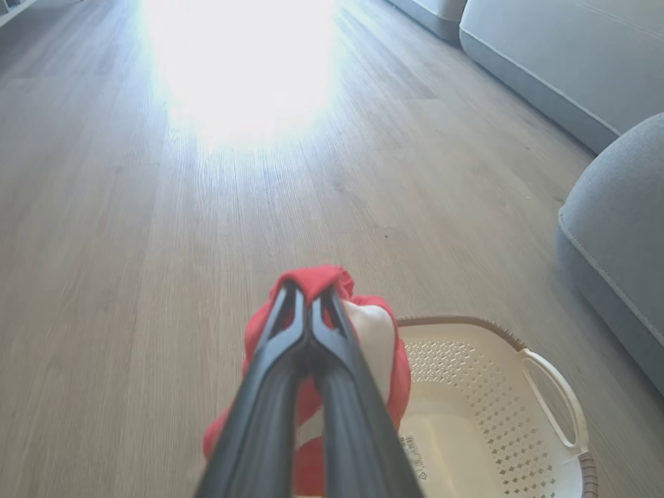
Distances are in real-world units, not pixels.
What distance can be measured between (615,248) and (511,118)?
776mm

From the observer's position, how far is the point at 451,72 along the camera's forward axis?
1401mm

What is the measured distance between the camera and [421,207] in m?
0.825

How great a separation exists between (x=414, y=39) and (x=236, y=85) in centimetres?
95.1

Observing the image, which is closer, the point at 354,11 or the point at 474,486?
the point at 474,486

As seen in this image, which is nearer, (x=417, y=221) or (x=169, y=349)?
(x=169, y=349)

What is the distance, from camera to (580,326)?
0.636 metres

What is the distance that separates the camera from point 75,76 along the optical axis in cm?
117.6

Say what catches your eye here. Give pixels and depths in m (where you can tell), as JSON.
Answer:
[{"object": "basket", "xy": [494, 426], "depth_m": 0.469}, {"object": "clothing", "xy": [375, 339]}]

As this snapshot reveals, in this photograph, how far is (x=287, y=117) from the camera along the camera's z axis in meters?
1.073

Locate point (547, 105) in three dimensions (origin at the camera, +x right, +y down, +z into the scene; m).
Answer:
(0.696, -0.465, 1.137)

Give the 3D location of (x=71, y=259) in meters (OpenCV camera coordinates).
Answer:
(-0.504, 0.021, 0.652)

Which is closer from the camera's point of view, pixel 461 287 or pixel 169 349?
pixel 169 349

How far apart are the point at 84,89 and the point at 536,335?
4.767 feet

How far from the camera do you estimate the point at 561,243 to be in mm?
648

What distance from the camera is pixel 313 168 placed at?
35.57 inches

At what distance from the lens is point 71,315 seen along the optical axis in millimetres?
577

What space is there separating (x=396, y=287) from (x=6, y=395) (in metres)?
0.639
